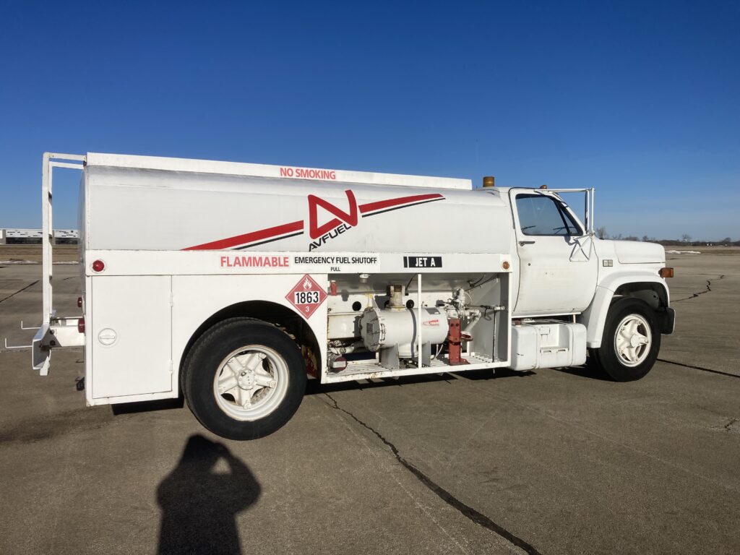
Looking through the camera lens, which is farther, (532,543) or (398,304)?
(398,304)

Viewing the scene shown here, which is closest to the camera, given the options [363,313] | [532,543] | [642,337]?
[532,543]

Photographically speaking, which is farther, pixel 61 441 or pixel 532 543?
pixel 61 441

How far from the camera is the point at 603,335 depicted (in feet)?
24.8

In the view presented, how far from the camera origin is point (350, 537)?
3502 millimetres

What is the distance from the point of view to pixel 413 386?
7.34 m

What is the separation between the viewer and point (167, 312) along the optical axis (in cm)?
498

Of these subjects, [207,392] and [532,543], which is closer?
[532,543]

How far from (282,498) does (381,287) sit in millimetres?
3212

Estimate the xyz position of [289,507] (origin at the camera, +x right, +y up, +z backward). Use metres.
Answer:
(-0.57, -1.62, -3.89)

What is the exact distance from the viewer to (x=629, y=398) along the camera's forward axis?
6805 millimetres

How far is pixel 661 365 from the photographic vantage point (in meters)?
8.77

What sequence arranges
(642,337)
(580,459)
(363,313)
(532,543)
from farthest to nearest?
(642,337)
(363,313)
(580,459)
(532,543)

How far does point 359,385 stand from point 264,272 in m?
2.71

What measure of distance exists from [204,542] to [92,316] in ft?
7.47

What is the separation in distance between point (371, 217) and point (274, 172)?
1.14m

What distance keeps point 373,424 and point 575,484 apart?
211cm

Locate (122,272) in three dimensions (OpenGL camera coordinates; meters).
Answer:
(-2.14, 0.04, -4.80)

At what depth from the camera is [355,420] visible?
5.85 m

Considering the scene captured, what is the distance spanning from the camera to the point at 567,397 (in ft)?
22.5

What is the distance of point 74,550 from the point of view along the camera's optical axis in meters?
3.33

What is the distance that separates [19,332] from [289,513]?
34.0 ft

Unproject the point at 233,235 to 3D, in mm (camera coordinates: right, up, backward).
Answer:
(-1278, 397, -5199)
